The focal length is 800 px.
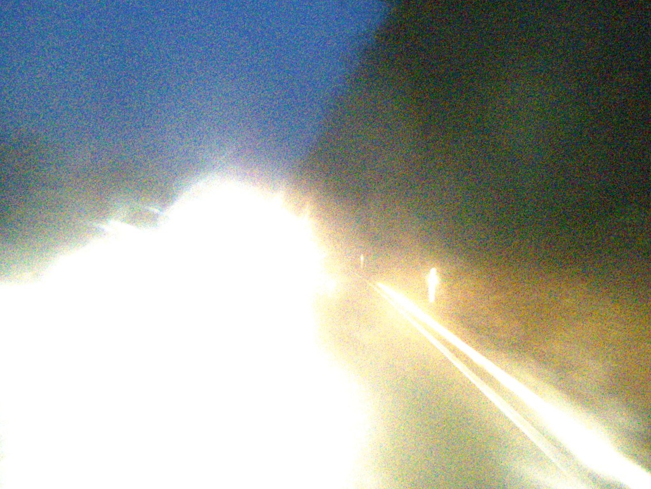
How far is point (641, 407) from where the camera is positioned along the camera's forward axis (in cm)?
738

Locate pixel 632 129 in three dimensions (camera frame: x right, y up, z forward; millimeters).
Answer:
(6528, 2333, 16849)

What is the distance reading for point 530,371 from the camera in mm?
9271

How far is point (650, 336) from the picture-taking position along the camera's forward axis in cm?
969

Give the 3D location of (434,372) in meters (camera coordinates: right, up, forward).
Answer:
(1.41, -1.57, 10.33)

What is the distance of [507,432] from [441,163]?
32.4 metres

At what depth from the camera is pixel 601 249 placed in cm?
1754

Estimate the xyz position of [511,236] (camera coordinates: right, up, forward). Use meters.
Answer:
(7.04, 0.29, 30.19)

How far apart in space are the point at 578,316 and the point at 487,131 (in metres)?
19.0

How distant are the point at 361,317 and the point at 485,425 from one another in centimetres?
1079

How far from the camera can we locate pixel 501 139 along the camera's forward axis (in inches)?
1211

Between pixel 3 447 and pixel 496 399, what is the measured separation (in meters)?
4.76

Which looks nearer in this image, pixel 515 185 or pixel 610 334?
pixel 610 334

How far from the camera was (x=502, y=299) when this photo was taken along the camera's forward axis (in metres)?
20.5

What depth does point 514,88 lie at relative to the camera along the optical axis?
25286mm

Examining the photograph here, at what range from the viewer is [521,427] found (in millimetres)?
7226

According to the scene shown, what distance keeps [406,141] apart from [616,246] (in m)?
29.8

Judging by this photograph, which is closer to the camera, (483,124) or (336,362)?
(336,362)

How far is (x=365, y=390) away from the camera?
351 inches

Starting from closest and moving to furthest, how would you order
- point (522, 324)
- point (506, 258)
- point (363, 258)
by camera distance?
point (522, 324)
point (506, 258)
point (363, 258)

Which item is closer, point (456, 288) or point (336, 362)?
point (336, 362)

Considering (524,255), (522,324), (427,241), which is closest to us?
(522,324)

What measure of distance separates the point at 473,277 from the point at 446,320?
1156cm
